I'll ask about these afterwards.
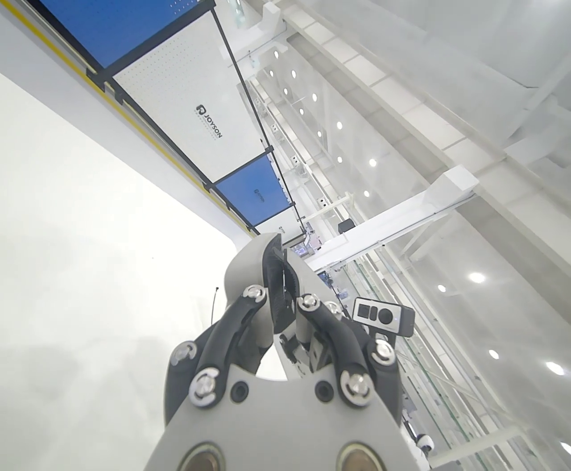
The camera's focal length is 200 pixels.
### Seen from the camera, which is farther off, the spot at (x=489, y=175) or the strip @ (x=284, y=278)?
spot at (x=489, y=175)

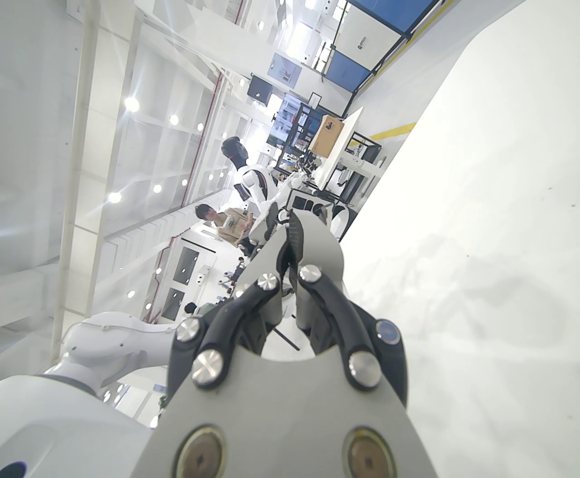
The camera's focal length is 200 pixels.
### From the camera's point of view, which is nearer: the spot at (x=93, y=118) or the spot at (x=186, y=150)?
spot at (x=93, y=118)

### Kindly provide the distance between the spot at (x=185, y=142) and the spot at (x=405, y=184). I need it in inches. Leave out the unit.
202.8

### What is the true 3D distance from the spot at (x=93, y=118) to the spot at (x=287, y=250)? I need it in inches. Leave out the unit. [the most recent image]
145.7

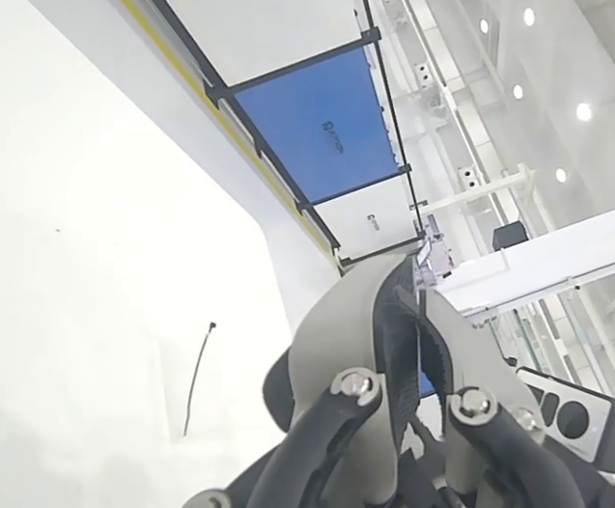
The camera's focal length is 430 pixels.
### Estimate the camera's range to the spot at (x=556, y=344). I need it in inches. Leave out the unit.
168.9

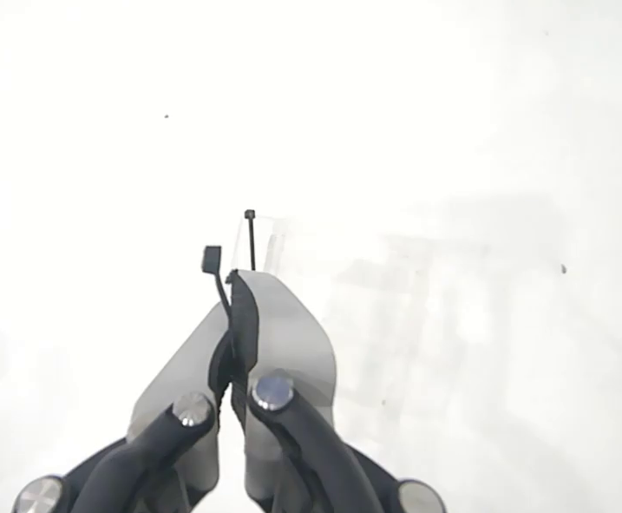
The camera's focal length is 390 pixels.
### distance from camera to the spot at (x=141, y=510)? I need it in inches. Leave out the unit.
2.5

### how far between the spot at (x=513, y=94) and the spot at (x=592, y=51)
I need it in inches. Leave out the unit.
1.3

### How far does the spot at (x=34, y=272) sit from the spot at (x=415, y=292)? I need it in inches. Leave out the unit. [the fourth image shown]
11.5

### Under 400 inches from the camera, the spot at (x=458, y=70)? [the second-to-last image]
Yes.

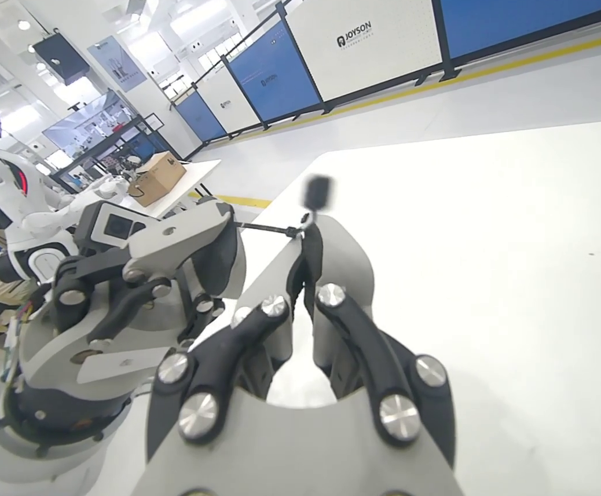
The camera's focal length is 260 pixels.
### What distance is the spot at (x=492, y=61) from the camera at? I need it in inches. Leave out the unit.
69.3

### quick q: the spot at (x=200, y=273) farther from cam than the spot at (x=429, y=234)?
No.

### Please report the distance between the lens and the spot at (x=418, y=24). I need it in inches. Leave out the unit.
72.6

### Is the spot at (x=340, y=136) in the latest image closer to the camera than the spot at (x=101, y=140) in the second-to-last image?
No.

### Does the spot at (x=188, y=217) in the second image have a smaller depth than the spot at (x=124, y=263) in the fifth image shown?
No.

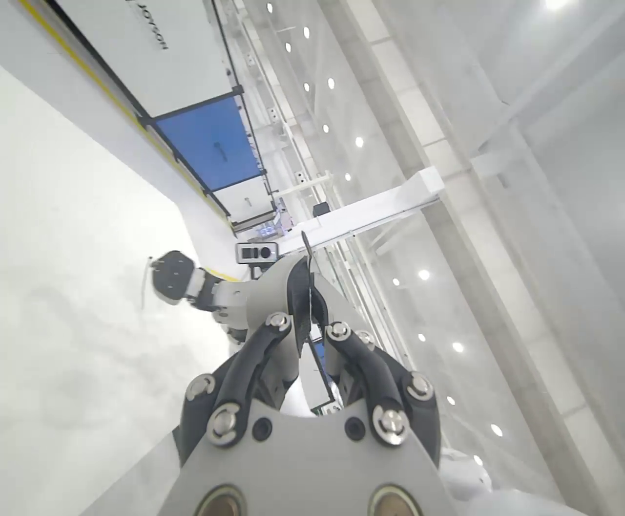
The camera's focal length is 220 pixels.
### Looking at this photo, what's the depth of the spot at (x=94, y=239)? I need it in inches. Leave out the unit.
14.0

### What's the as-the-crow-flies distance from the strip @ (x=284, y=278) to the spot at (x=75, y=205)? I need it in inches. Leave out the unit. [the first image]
11.9

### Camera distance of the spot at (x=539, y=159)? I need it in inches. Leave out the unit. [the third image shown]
170.8

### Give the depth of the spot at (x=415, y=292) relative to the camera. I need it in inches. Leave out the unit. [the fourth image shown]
8.6

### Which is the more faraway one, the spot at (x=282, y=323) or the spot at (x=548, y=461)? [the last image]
spot at (x=548, y=461)

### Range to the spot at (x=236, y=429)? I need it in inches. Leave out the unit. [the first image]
2.0

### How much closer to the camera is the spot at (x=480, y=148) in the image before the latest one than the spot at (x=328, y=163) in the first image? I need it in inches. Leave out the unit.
189.4

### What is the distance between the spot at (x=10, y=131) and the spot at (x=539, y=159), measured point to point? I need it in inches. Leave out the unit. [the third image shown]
195.8

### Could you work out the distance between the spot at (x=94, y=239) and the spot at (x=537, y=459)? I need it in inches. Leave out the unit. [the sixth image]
197.1

